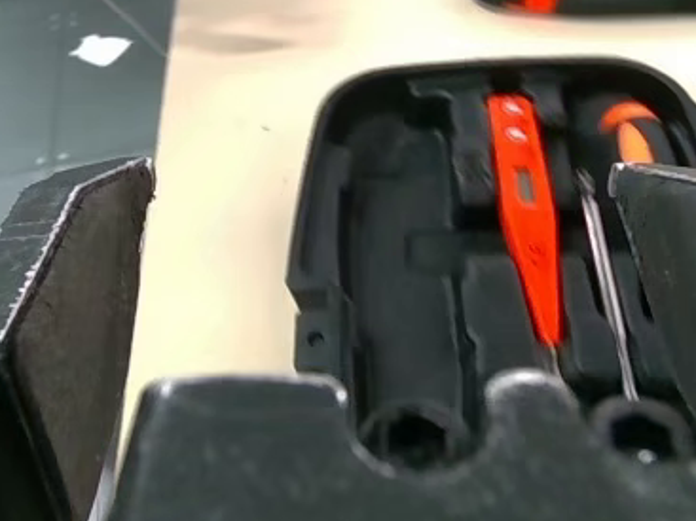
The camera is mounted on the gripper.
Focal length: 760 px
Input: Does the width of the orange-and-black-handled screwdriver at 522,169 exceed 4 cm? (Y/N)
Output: N
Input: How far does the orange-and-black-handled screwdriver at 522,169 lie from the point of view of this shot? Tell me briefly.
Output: Seen from the camera, the orange-and-black-handled screwdriver at 522,169 lies at a depth of 26.5 cm.
